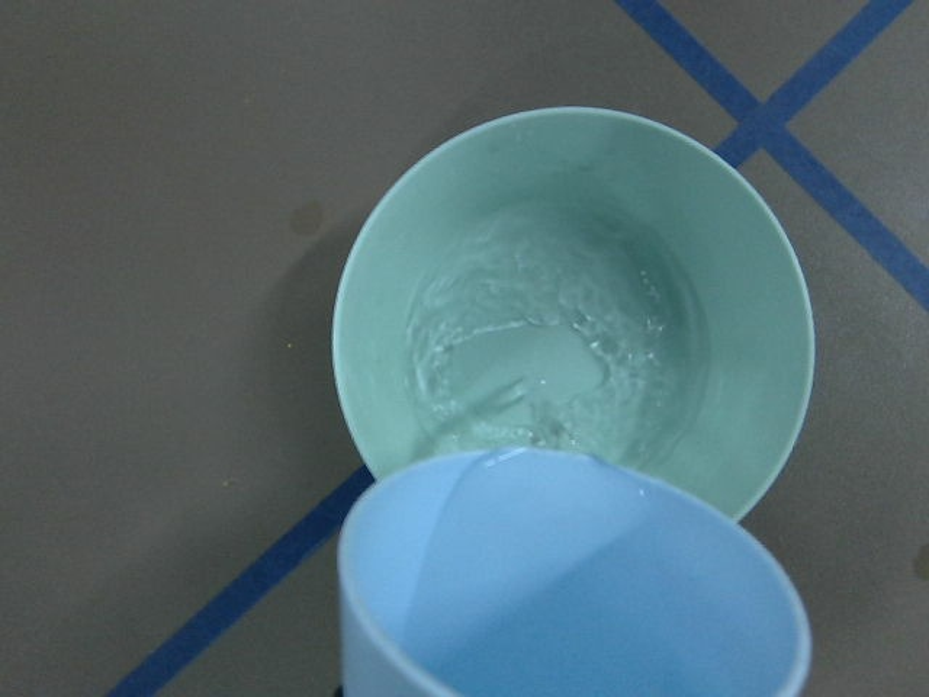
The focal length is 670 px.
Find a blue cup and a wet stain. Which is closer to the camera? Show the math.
Blue cup: at (511, 572), depth: about 15.1 cm
Wet stain: at (921, 565), depth: about 20.4 cm
Depths: 15.1 < 20.4
Closer to the camera: blue cup
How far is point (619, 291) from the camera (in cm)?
20.9
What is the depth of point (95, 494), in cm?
21.4
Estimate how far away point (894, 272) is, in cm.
21.2
